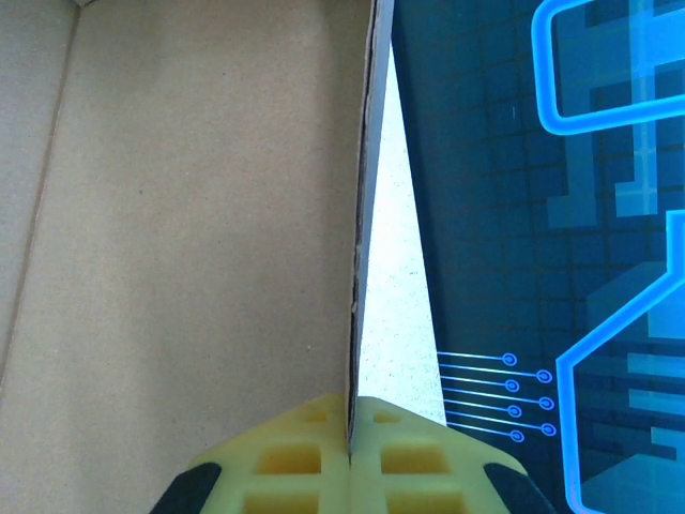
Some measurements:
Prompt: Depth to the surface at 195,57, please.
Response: 14.7 cm

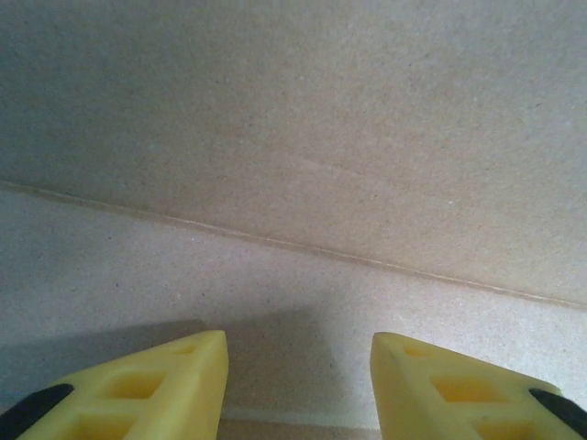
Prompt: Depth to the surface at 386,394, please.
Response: 7.9 cm

